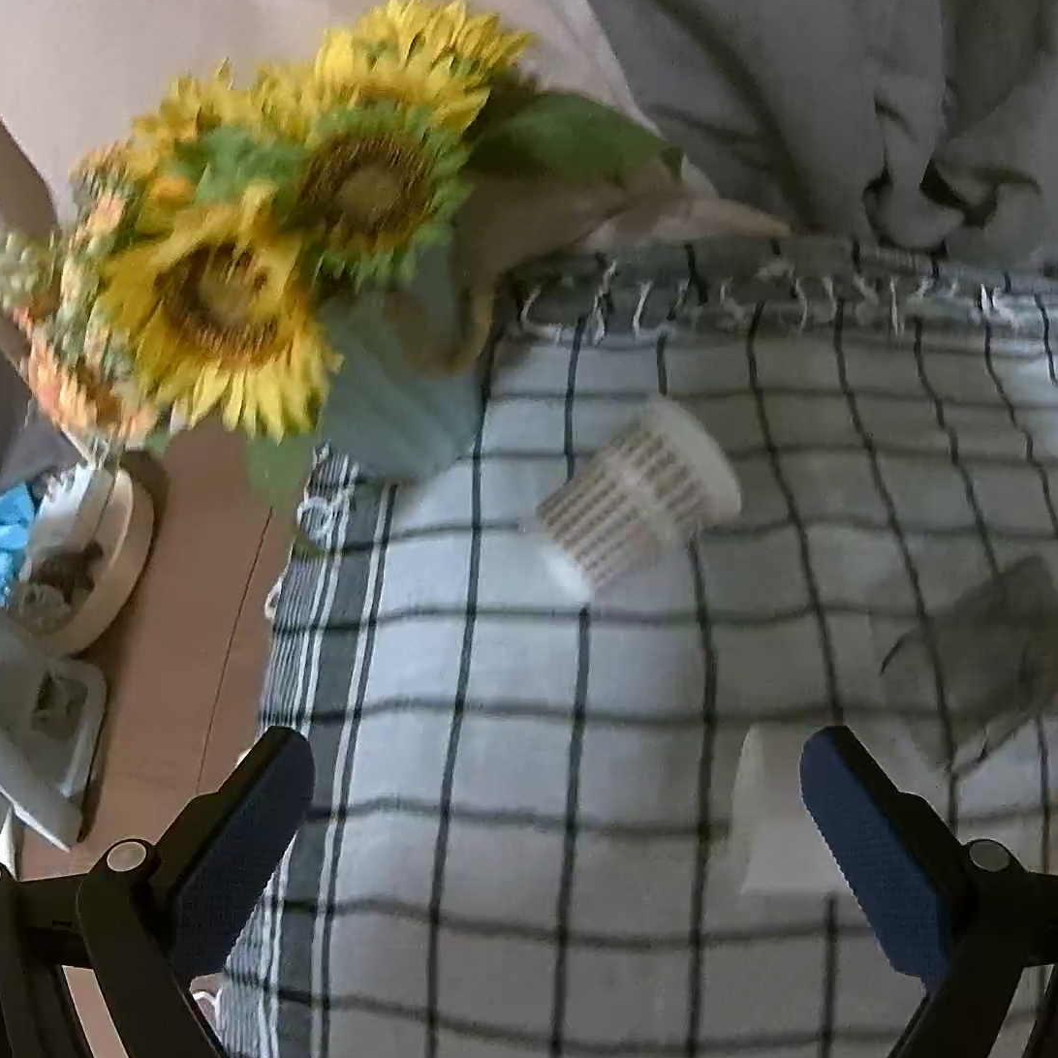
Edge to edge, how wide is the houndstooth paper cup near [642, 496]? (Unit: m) 0.058 m
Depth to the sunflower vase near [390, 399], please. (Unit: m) 0.301 m
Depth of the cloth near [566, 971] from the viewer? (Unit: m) 0.218 m
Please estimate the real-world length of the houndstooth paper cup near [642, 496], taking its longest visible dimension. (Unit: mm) 94 mm
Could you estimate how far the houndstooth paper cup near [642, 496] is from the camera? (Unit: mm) 265 mm
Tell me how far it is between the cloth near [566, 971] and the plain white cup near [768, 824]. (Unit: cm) 12.0 cm
